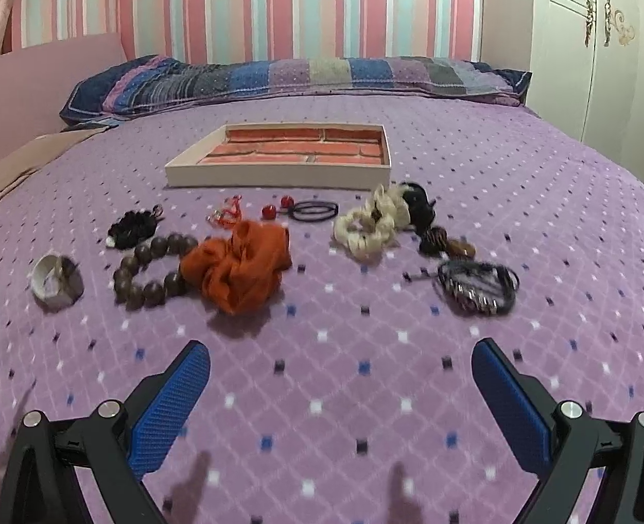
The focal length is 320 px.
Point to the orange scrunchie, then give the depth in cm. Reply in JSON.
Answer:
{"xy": [240, 265], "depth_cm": 19.8}

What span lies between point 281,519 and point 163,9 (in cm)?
232.6

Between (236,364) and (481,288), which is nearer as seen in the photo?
(236,364)

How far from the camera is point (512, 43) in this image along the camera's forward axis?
1.08 m

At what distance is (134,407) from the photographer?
0.07 m

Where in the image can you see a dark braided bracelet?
(477, 286)

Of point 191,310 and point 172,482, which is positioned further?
point 191,310

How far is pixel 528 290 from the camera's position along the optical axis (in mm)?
234

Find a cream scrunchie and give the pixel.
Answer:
[371,226]

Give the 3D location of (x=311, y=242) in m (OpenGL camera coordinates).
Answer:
(-0.010, 0.018, -0.307)

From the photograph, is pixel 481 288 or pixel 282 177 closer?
pixel 481 288

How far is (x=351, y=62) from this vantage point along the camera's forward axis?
112.7 cm

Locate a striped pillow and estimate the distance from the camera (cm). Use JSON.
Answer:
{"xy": [286, 74], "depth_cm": 111.1}

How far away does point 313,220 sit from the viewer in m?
0.34

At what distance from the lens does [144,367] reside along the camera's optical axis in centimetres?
19.5

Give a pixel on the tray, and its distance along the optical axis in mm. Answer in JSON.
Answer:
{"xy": [276, 178], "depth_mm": 419}

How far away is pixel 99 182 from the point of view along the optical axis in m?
0.51

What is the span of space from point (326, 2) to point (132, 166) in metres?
1.56

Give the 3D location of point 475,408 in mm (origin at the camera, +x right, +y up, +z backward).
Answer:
(93, -91, -165)

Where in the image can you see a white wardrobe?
(611,28)

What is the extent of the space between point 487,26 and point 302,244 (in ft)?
6.32

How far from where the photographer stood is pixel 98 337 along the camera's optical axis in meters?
0.21

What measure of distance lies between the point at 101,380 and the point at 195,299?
105 mm
